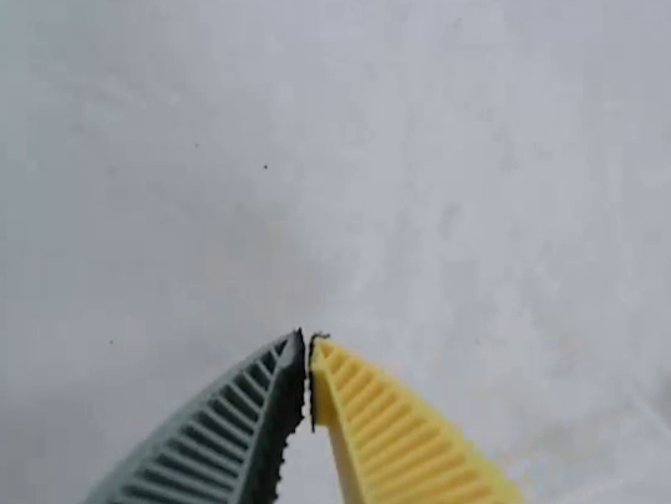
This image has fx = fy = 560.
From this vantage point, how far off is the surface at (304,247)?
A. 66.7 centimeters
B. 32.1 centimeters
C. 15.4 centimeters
C
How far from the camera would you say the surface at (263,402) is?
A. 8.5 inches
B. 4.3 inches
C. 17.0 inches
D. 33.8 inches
B
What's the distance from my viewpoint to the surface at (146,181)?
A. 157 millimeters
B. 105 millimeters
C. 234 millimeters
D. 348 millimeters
A
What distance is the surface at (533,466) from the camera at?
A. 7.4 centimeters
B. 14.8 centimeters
B
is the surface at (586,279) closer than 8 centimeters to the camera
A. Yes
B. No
B
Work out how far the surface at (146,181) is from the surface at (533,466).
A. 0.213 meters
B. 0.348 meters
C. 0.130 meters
C
